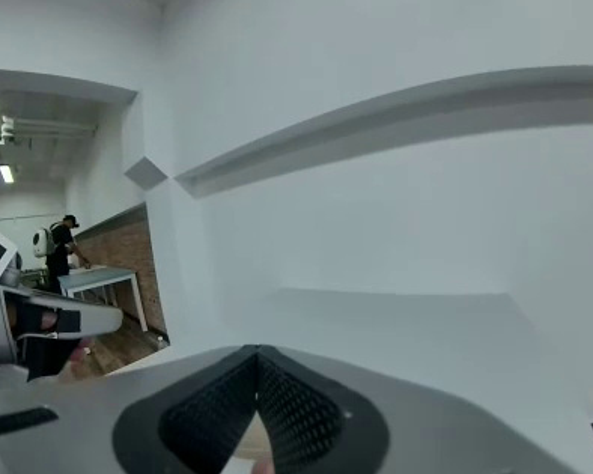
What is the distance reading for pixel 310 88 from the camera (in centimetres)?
79.8

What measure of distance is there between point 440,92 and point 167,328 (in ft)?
6.952

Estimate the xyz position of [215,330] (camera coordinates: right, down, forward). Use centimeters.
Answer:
(-27.2, 32.8, 72.4)

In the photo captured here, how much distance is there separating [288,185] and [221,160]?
401 mm

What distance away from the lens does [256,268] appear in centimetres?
123.2

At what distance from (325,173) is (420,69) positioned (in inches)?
20.87

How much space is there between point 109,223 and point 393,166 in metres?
3.188

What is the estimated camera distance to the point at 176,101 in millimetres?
1186

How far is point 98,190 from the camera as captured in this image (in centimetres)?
221.1

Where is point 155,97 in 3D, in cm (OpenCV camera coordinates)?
(-88.8, -93.2, 116.9)

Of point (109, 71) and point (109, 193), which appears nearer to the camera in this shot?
point (109, 71)

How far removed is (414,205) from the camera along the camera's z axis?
82.5 centimetres

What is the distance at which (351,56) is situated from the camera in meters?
0.705

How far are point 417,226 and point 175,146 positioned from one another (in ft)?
4.520

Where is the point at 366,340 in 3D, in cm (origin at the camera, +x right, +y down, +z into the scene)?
(19.6, 28.1, 59.1)

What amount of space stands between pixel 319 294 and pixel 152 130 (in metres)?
1.360

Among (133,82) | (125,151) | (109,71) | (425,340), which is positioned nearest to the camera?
(425,340)

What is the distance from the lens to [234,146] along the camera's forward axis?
1.011 m

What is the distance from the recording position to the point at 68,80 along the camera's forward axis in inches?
30.16

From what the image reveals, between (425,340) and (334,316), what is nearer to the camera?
(425,340)

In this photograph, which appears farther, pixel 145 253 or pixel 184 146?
pixel 145 253

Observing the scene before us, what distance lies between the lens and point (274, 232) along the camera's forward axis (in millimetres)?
1141

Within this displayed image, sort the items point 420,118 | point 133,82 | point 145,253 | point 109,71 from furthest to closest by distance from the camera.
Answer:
point 145,253 → point 133,82 → point 109,71 → point 420,118
